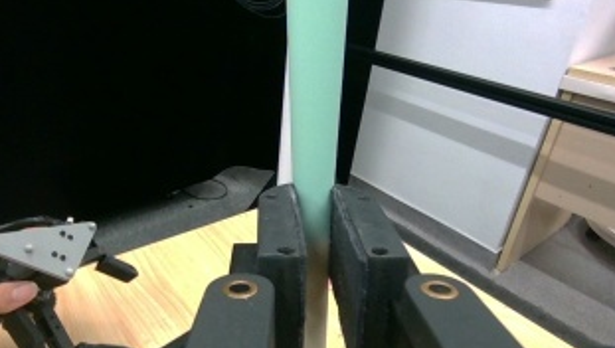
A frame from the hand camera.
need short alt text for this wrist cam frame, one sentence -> A dark gripper clamps a long pale green object upright above a light wood tabletop.
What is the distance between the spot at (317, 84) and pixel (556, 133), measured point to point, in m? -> 1.50 m.
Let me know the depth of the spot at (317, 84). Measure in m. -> 0.09 m.
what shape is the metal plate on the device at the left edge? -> roughly triangular
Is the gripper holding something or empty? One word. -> holding
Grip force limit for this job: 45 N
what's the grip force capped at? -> 45 N
